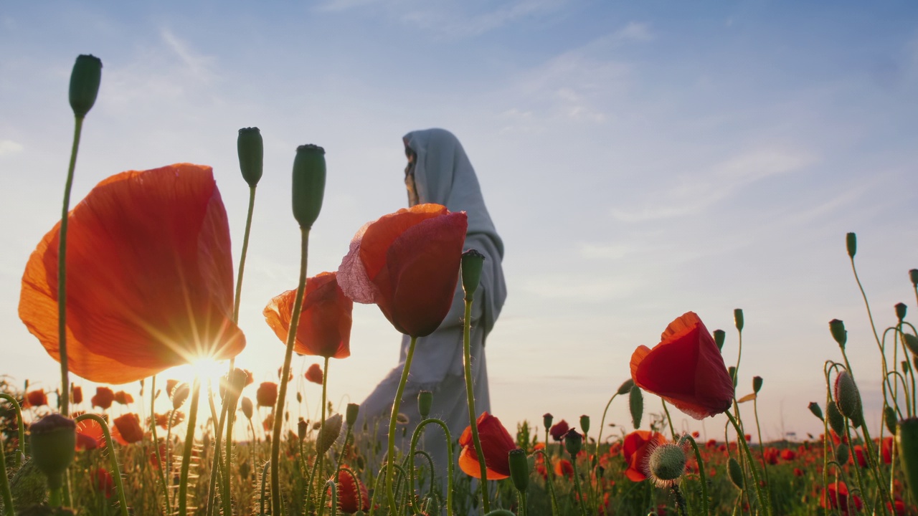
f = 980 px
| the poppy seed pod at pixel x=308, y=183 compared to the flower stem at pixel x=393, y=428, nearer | the poppy seed pod |
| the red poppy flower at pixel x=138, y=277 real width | 6.0 cm |
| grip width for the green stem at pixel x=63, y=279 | 0.2 cm |
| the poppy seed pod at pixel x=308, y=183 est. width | 0.7 cm |
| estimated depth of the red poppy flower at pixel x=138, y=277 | 25.0 cm |
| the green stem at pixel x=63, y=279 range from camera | 20.7 cm |
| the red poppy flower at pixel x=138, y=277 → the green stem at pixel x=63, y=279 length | 4.3 cm |
